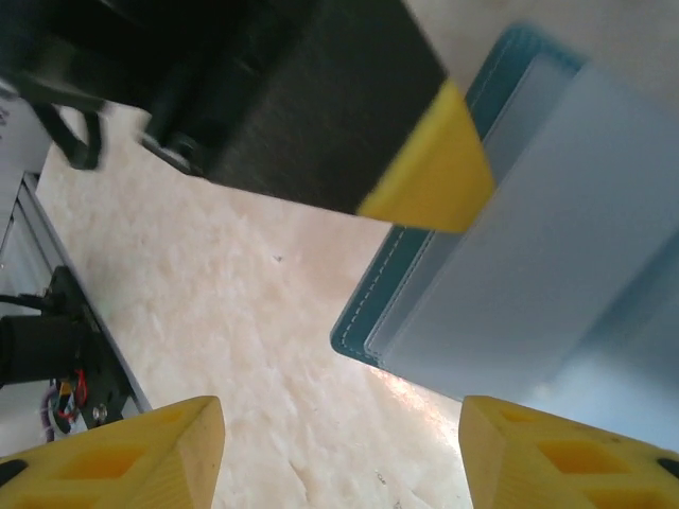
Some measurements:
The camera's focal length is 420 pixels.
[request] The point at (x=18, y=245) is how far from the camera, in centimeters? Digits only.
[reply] 57.2
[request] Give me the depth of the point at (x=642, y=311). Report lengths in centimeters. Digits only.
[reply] 13.7
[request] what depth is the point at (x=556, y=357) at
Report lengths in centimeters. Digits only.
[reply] 13.1
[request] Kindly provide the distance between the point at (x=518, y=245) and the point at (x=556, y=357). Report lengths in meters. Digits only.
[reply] 0.043
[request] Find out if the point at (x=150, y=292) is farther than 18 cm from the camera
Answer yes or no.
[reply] yes
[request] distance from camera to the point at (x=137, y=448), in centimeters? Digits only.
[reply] 6.9
